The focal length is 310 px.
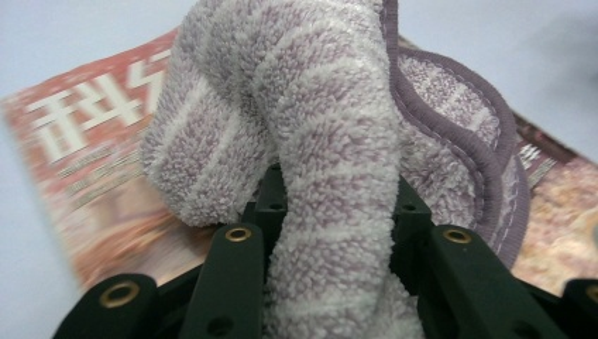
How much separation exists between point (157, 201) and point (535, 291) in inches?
4.71

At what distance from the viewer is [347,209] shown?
59 mm

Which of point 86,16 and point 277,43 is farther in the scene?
point 86,16

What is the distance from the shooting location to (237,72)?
0.081 m

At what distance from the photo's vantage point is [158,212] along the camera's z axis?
0.384 ft

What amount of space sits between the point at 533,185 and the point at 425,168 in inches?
2.57

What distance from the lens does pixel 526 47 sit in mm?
197

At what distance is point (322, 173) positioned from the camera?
0.204ft

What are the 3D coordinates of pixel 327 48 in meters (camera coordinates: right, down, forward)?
(0.006, -0.026, 0.065)

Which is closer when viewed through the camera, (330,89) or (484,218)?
(330,89)

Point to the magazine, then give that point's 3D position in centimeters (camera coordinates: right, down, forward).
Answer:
(90, 185), at (-8.3, 0.6, 12.2)

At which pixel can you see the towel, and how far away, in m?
(332, 175), 0.061 m

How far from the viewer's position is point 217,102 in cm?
9.0

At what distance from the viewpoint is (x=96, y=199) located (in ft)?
0.389

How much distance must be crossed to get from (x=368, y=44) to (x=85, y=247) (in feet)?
0.378

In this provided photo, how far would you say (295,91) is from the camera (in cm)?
6.8

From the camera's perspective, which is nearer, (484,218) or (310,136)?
(310,136)

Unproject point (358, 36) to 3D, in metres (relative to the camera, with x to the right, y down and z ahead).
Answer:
(0.013, -0.030, 0.068)
